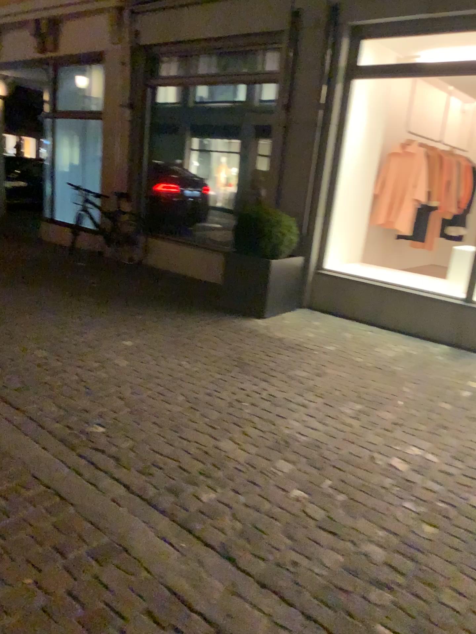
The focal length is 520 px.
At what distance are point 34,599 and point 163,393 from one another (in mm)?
1687

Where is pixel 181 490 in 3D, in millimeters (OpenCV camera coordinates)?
(-252, 809, 2346)

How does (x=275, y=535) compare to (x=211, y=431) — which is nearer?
(x=275, y=535)

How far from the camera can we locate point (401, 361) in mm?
4230

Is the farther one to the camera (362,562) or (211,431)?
(211,431)

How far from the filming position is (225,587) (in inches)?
71.6

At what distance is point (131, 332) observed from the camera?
14.3 ft

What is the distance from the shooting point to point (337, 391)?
11.6ft

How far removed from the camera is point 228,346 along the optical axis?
4234 millimetres

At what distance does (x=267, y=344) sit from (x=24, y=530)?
8.74 feet

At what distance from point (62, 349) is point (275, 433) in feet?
6.00

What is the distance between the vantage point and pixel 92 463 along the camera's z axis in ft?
8.20

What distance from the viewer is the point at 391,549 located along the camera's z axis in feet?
6.75

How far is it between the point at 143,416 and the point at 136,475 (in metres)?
0.59

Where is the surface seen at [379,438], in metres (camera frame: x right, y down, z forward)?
(0.80, 0.72, 2.93)

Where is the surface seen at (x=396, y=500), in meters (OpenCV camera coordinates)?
(0.72, 0.87, 2.38)

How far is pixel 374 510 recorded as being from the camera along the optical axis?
2.29 m

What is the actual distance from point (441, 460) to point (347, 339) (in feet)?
6.66

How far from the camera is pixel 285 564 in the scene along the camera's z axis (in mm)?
1940

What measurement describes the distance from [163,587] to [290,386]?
6.30 ft
